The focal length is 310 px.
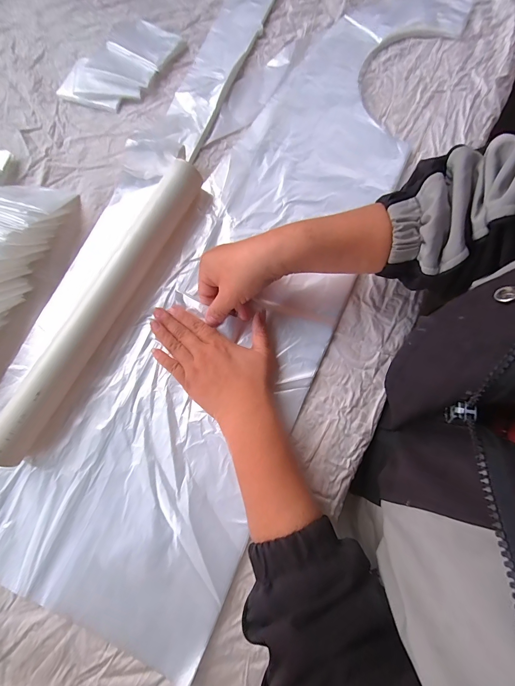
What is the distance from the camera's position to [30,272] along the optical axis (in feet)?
1.221

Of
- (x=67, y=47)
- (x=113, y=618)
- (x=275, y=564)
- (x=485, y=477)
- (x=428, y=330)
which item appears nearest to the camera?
(x=485, y=477)

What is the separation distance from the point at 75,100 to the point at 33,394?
15.25 inches

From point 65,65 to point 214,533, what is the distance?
62.6 cm

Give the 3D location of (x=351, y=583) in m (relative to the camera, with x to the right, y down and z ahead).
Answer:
(0.064, 0.165, 0.215)

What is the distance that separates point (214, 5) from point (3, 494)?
676mm

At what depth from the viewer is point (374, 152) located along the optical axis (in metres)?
0.382

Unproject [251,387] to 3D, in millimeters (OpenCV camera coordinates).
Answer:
(-5, 42, 297)

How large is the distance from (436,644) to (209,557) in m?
0.203

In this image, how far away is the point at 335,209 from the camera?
1.253ft

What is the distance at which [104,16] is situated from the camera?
0.452 meters

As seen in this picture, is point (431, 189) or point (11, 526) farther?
point (11, 526)

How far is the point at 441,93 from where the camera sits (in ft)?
1.330

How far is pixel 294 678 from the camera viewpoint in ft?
0.640

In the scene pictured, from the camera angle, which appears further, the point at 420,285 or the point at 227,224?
the point at 227,224

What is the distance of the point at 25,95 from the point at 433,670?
0.686m

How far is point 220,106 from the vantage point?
0.407 metres

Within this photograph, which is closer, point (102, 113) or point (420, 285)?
point (420, 285)

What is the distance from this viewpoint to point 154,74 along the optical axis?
1.369ft

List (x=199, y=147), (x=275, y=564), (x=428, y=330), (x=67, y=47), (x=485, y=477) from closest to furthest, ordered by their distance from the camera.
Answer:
(x=485, y=477) < (x=428, y=330) < (x=275, y=564) < (x=199, y=147) < (x=67, y=47)

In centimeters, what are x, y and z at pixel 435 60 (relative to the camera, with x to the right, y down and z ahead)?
(23.5, -37.2, 41.3)

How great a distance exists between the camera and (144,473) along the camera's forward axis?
0.318 m

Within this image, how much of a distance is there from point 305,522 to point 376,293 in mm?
247
